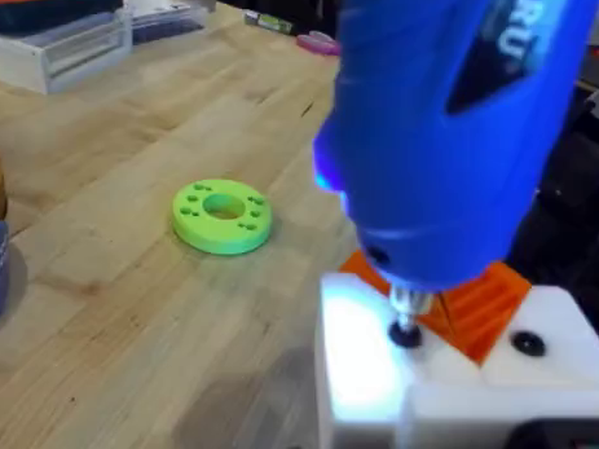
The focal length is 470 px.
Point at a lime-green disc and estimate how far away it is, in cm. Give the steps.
Position in the image: (221, 211)
Edge pixels: (172, 217), (272, 217)
Size in pixels = 272 - 172 = 100 px
Physical size ≈ 8.5 cm
Distance = focal length * physical size / size in pixels = 470 * 8.5 / 100 = 40.0 cm
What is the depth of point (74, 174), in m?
0.44
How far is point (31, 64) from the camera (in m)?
0.52
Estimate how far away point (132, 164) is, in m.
0.47
